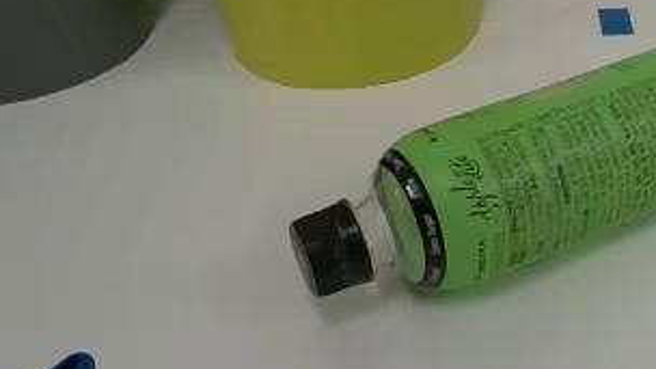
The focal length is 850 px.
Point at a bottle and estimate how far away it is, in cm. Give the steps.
Position in the image: (490, 193)
Edge pixels: (511, 99), (567, 249)
Apparent size = √((567 − 511)² + (249 − 99)²) = 160 px
True size ≈ 6.1 cm
Distance = focal length × true size ÷ apparent size = 850 × 6.1 ÷ 160 = 32.4 cm
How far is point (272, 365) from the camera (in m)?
0.309
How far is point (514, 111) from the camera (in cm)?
32.5
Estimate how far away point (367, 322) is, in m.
0.324
